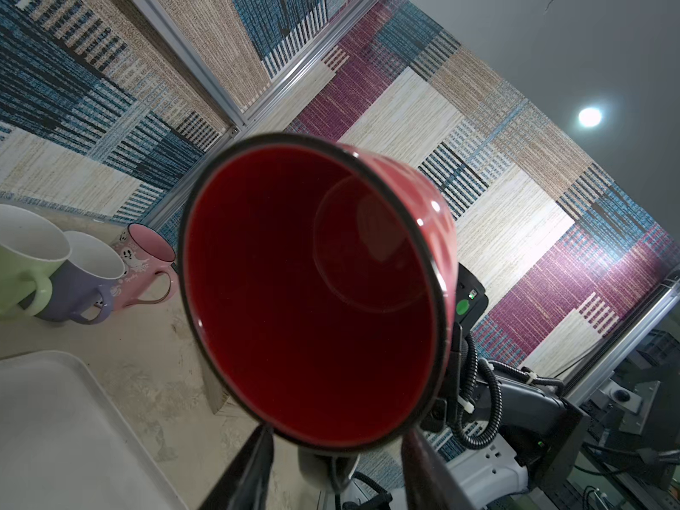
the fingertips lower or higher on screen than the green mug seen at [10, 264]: Lower.
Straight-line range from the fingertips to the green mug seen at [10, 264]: 16.2 inches.
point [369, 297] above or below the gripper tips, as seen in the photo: Above.
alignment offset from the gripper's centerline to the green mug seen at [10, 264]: Left 13.9 inches, down 2.6 inches.
